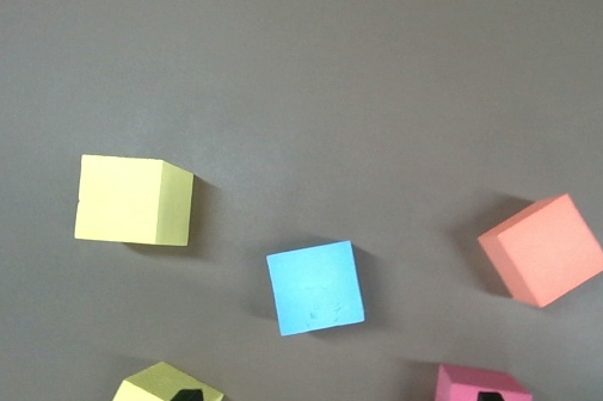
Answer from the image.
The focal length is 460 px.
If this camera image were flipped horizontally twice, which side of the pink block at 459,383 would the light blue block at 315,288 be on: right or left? left
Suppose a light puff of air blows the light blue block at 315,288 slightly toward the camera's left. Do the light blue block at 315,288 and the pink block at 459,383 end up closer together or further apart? further apart
